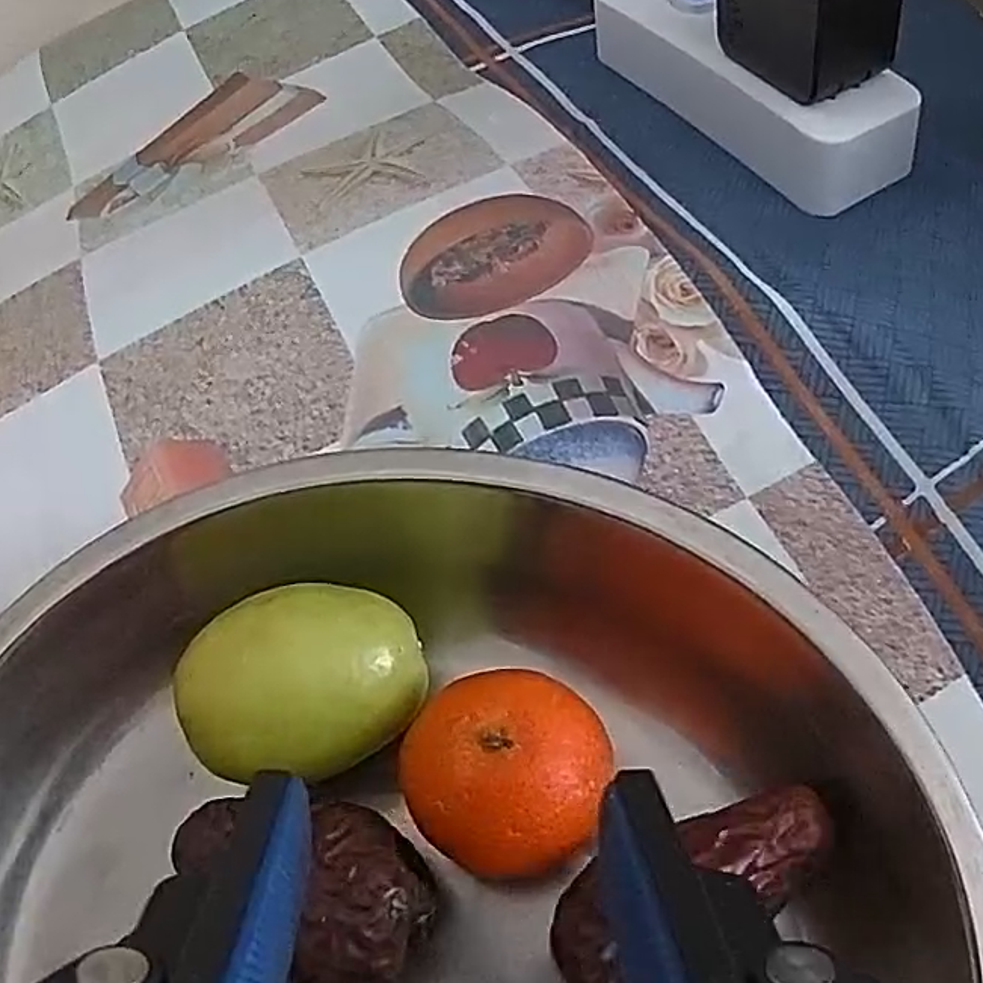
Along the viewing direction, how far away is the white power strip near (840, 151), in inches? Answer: 8.6 in
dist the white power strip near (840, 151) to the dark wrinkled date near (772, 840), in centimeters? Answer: 18.1 cm
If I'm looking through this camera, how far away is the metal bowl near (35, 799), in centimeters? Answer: 19.2 cm
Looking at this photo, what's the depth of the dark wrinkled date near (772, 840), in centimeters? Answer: 14.8 cm
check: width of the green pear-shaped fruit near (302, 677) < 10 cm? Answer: Yes
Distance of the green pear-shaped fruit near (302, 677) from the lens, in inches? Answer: 6.6 in
